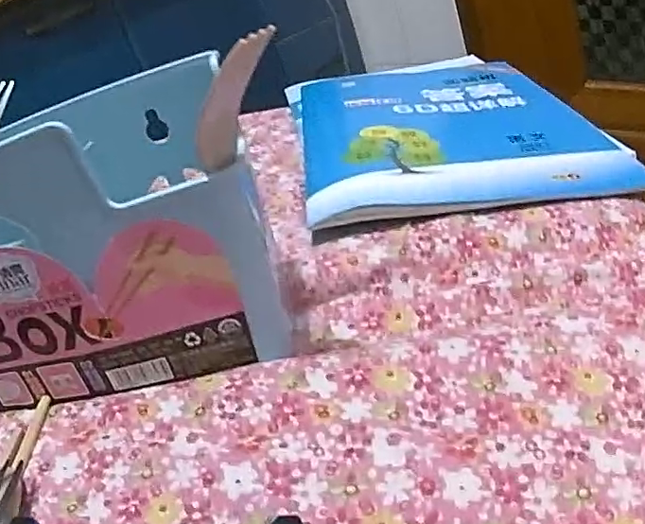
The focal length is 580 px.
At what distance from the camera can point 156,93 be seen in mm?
231

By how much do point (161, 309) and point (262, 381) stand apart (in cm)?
4.6

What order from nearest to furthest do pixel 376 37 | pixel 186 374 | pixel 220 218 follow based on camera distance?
pixel 220 218
pixel 186 374
pixel 376 37

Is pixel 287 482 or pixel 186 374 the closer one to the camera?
pixel 287 482

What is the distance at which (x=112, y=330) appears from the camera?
20.9cm

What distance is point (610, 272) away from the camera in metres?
0.235

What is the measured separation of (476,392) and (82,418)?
15.1 centimetres

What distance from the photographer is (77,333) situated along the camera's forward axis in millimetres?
207

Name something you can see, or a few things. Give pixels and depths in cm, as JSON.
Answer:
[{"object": "pink spoon", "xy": [232, 111], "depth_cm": 18.7}]

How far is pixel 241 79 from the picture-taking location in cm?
18.1

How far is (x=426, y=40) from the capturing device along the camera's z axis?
143.6 centimetres

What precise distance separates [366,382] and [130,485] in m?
0.089

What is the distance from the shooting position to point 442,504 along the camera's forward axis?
15.1 centimetres

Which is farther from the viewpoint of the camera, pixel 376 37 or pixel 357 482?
pixel 376 37

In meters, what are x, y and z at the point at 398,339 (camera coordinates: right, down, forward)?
(0.029, 0.028, 0.220)

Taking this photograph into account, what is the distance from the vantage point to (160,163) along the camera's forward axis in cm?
24.5

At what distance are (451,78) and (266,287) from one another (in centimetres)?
34.3

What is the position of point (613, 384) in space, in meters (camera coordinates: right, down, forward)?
(0.101, 0.034, 0.177)
